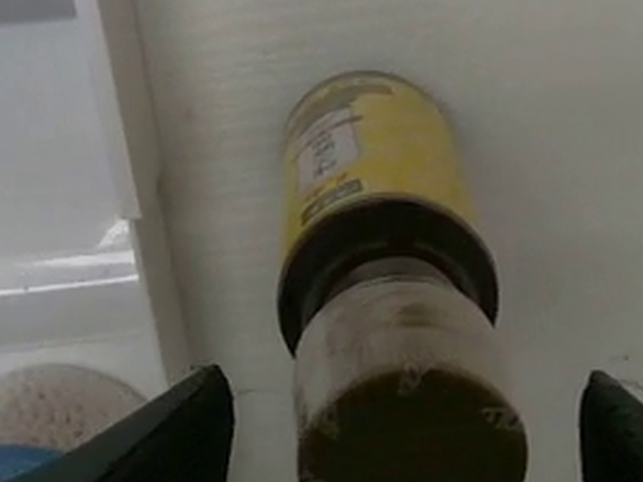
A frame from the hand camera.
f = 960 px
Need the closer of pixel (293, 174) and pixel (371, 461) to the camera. pixel (371, 461)
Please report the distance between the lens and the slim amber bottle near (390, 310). about 0.120 meters
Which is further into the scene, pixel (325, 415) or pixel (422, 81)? pixel (422, 81)
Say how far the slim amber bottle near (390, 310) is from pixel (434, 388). about 0.015 meters
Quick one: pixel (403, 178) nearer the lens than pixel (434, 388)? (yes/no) no
